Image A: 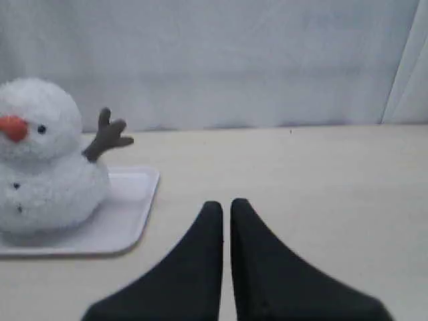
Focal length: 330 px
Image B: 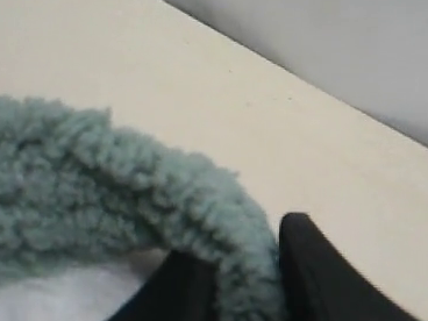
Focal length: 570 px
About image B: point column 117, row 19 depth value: 39.4 cm
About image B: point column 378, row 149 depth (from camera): 37.8 cm
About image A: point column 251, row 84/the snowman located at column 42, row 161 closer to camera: the snowman located at column 42, row 161
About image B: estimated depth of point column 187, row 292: 8.6 cm
